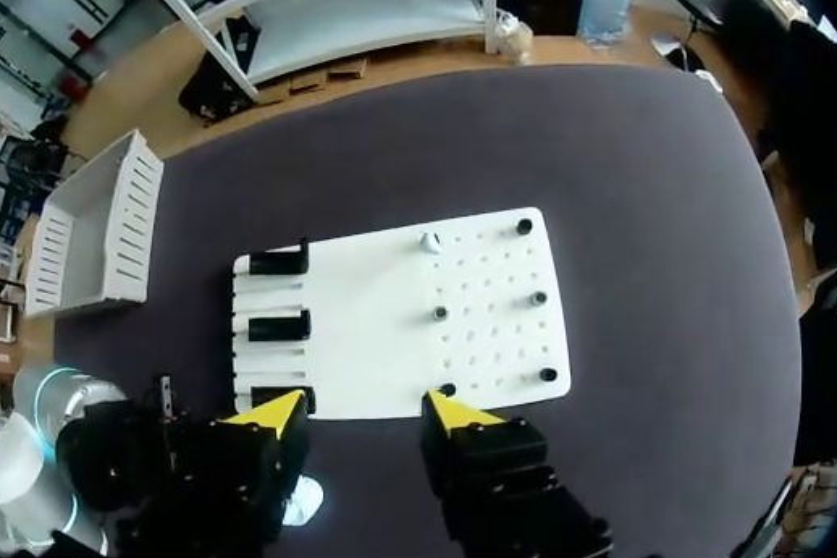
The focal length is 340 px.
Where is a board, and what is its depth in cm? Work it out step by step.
Position in the image: (411, 317)
Edges: (382, 229), (407, 415)
Apparent size = √((407 - 382)² + (415 - 229)²) = 188 px
Real size ≈ 15.9 cm
Depth = focal length · real size / apparent size = 340 · 15.9 / 188 = 28.8 cm
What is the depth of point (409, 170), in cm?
31.7
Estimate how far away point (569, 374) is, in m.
0.230
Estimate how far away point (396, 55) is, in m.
1.321
